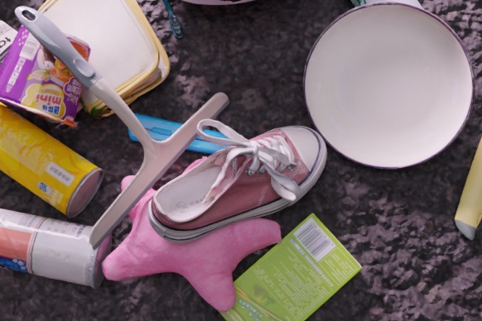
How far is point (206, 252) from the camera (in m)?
0.831
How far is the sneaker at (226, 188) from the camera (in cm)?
83.1
